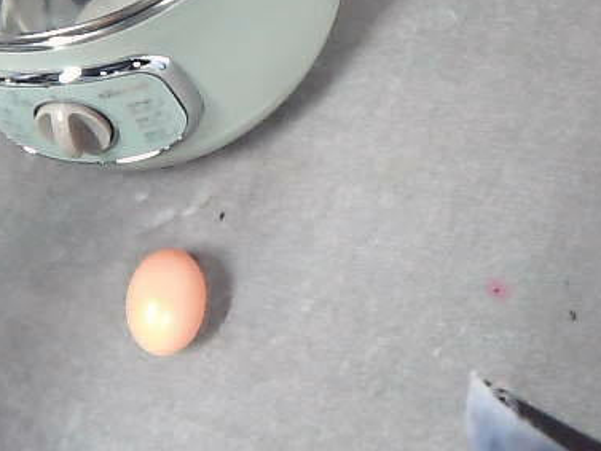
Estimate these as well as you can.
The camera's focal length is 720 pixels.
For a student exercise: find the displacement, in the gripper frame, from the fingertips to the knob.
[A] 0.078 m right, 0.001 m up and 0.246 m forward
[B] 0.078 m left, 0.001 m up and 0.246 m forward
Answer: B
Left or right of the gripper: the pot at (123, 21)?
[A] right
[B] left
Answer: B
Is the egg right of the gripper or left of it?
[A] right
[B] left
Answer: B
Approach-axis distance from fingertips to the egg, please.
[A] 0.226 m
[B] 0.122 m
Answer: A
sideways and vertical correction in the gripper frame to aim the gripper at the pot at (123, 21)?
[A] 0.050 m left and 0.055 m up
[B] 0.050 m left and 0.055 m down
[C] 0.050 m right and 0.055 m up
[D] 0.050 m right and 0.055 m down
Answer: A
